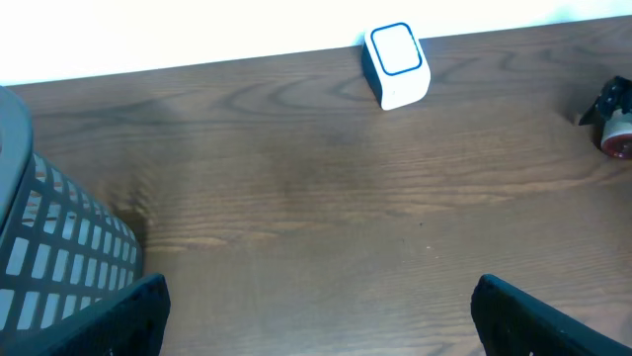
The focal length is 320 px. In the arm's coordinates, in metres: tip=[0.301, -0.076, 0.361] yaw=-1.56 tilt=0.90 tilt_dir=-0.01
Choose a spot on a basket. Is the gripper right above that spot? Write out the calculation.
Basket: at (71, 257)
Spot straight below the gripper: (310, 321)
Gap right in the image ≈ -0.219 m
Gap up in the image ≈ 0.046 m
Image right, in the arm's axes = (cos(yaw), sin(yaw)) = (cos(-1.56), sin(-1.56)) = (0.011, -1.000)
Image up, in the arm's axes = (-sin(yaw), cos(yaw)) = (1.000, 0.011)
Move = gap right × image right + gap up × image up = -0.219 × (0.011, -1.000) + 0.046 × (1.000, 0.011) = (0.044, 0.220) m
New position = tip + move = (0.301, -0.076) + (0.044, 0.220) = (0.345, 0.144) m
Distance to move = √(0.044² + 0.220²) = 0.224 m
Lined up (within 0.02 m)? 0.224 ≥ 0.02, so no
